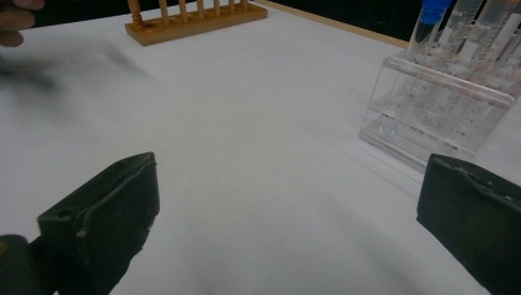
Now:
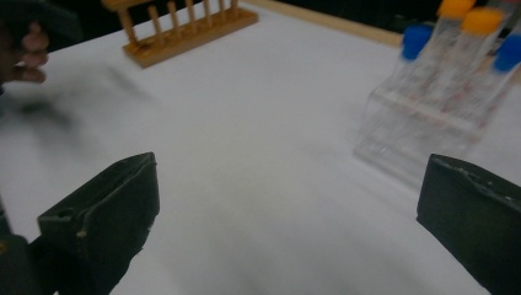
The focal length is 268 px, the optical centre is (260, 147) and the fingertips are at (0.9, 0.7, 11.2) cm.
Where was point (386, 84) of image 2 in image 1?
[401, 56]
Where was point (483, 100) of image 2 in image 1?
[510, 75]
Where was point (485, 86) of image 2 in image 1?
[510, 64]
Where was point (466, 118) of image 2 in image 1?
[493, 88]
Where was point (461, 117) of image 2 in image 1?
[487, 86]
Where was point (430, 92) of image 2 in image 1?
[449, 66]
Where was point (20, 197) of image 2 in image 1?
out of view
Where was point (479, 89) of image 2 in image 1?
[504, 66]
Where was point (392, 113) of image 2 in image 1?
[407, 85]
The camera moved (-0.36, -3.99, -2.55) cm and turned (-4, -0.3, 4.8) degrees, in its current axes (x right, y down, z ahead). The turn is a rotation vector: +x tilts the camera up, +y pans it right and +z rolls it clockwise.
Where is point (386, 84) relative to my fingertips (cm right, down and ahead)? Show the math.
Match in image 1: (401, 56)
Lens distortion: small
With the camera's turn undone = (401, 56) rotated by (4, 0.3, -4.8) degrees = (398, 22)
Shift in y = 22 − 84 = -62 px
Pixels from centre = 22 − 147 = -125 px
Depth = (focal length × move down − pixels from centre × move ahead) / shift = (268 × (-3.99) − (-125) × (-2.55)) / (-62) = (-1069.32 − 318.75) / (-62) = -1388.07 / (-62) = 22.4 cm
Right of the camera = (x − centre x) × depth / focal length = (386 − 260) × 22.4 / 268 = 10.5 cm
Down from the camera = (y − centre y) × depth / focal length = (84 − 147) × 22.4 / 268 = -5.3 cm
Offset = (right, down, depth) − fingertips = (10.5, -5.3, 22.4) − (0.9, 0.7, 11.2) = (9.6, -6.0, 11.2) cm
If I closed now, would that point be between the fingertips? no
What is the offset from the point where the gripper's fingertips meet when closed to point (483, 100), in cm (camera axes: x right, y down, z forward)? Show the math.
Match in image 1: (510, 75)
Lens distortion: small
With the camera's turn undone = (510, 75) rotated by (4, 0.3, -4.8) degrees = (511, 33)
Shift in y = 33 − 100 = -67 px
Pixels from centre = 33 − 147 = -114 px
Depth = (focal length × move down − pixels from centre × move ahead) / shift = (268 × (-3.99) − (-114) × (-2.55)) / (-67) = (-1069.32 − 290.7) / (-67) = -1360.02 / (-67) = 20.3 cm
Right of the camera ≈ 17.1 cm
Down from the camera ≈ -3.6 cm
Offset = (right, down, depth) − fingertips = (17.1, -3.6, 20.3) − (0.9, 0.7, 11.2) = (16.2, -4.3, 9.1) cm
If I closed now, would that point be between the fingertips? no
